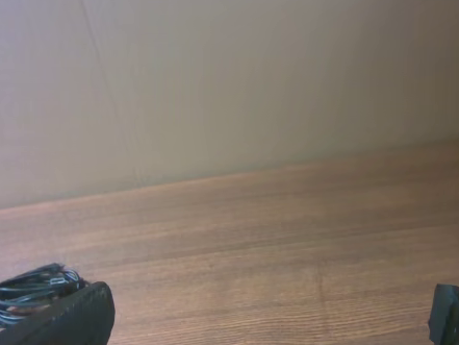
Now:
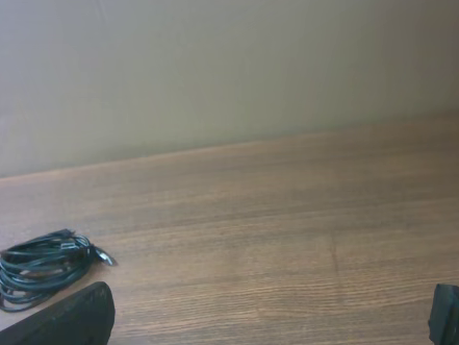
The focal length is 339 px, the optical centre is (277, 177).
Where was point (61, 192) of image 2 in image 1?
[51, 225]
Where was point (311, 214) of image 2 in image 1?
[298, 245]
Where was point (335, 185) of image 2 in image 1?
[322, 215]
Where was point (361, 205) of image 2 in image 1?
[346, 236]
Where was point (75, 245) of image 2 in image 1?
[64, 280]
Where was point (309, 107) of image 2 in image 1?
[296, 140]
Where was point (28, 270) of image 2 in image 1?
[16, 306]
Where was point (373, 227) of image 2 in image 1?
[357, 258]
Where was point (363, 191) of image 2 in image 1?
[348, 221]
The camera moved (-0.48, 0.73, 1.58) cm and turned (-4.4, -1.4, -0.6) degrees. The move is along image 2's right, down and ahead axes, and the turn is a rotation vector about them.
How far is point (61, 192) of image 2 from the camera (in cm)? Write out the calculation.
Match in image 1: (51, 225)
Lens distortion: small
Corrected for the turn = (51, 225) rotated by (4.4, 1.4, 0.6) degrees = (64, 196)
Parallax in y = 196 - 192 = 4 px, too small to triangulate
Estimated depth ≈ 54.4 cm
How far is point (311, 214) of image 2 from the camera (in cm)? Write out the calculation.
Match in image 1: (298, 245)
Lens distortion: small
Corrected for the turn = (298, 245) rotated by (4.4, 1.4, 0.6) degrees = (305, 219)
Parallax in x = 305 - 311 = -6 px, too small to triangulate
Estimated depth ≈ 40.5 cm
